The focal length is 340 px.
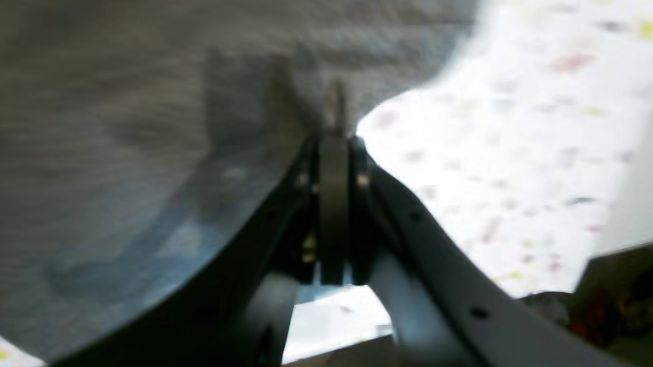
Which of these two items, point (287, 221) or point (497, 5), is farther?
point (497, 5)

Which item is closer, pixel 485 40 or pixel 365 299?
pixel 485 40

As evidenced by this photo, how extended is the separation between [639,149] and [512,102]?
4.81 inches

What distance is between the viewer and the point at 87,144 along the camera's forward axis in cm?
12.1

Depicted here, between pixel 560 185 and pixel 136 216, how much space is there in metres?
0.237

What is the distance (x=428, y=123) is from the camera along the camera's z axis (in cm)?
16.9

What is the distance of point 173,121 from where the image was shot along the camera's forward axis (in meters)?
0.126

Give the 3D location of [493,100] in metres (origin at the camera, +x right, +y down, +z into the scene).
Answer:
(0.086, -0.043, 0.173)

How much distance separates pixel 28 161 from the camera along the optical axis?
118mm

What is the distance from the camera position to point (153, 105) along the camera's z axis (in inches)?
4.82

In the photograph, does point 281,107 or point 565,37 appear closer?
point 281,107

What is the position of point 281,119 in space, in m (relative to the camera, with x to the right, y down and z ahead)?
(-0.017, -0.024, 0.133)

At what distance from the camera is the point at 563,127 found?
0.193 m

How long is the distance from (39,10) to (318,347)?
8.17 inches

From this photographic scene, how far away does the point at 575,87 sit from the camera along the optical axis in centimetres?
18.3

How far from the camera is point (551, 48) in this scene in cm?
16.8

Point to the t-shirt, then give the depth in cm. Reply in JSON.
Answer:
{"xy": [128, 89], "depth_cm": 11.8}

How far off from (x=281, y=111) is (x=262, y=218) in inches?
2.41
